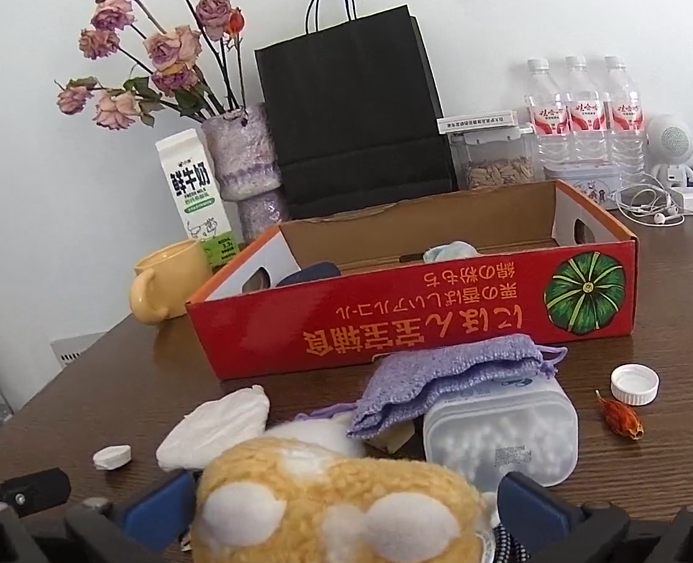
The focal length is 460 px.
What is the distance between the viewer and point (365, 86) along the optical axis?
633 millimetres

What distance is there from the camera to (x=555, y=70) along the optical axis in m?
0.619

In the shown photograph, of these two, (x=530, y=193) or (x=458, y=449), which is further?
(x=530, y=193)

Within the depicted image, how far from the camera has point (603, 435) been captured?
0.207 metres

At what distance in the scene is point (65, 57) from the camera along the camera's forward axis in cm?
85.0

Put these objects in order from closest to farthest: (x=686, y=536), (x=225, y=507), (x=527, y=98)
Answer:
(x=686, y=536), (x=225, y=507), (x=527, y=98)

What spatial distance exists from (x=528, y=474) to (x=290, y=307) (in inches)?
7.98

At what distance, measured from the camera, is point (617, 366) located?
25.7 centimetres

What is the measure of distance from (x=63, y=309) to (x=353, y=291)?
1.171 metres

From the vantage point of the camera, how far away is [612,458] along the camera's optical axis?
19.0cm

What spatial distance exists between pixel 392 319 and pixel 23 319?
1.408 metres

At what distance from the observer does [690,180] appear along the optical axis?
1.907 feet

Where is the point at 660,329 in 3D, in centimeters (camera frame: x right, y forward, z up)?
(22.8, 28.0, -2.5)

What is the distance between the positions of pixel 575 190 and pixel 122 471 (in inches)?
17.77

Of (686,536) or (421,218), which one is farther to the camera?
(421,218)

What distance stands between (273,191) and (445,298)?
50.9 cm

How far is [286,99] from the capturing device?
2.213 ft

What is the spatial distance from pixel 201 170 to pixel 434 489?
27.08 inches

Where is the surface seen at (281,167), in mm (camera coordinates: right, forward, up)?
(-102, 717, 183)

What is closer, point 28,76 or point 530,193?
point 530,193

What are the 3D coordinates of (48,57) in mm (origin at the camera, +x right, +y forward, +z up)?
(-706, 860, 584)

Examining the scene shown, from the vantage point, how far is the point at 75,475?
0.285 meters

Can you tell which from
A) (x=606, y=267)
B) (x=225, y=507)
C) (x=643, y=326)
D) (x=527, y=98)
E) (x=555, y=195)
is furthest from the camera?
(x=527, y=98)
